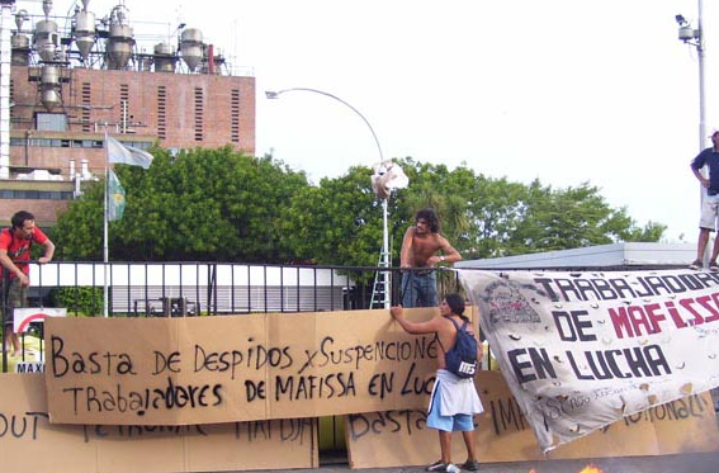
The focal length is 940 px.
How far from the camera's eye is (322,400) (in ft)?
28.6

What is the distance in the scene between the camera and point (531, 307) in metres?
9.22

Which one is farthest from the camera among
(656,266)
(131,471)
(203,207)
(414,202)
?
(203,207)

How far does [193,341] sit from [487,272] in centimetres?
300

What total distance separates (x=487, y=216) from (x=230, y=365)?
129 feet

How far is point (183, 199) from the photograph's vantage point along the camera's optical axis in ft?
184

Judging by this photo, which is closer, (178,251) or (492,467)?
(492,467)

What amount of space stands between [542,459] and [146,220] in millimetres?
48577

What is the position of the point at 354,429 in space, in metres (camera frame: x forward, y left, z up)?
(8.97, 0.05, -1.85)

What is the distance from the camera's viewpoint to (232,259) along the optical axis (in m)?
58.5

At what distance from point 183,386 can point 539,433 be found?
129 inches

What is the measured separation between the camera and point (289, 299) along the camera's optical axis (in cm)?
1633

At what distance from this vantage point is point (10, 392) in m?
8.36

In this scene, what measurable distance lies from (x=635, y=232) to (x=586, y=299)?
152 feet

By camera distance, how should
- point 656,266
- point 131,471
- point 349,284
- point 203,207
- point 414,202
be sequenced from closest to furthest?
point 131,471, point 349,284, point 656,266, point 414,202, point 203,207

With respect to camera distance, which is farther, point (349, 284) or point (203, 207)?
point (203, 207)

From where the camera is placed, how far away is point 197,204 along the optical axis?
2209 inches

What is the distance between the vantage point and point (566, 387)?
8.75 meters

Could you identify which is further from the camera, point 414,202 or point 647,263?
point 414,202

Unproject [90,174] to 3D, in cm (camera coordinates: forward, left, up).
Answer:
(7719, 2222, 514)

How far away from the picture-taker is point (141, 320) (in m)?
8.20

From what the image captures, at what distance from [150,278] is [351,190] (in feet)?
56.3

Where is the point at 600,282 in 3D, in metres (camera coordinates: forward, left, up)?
(9.59, -2.45, -0.47)
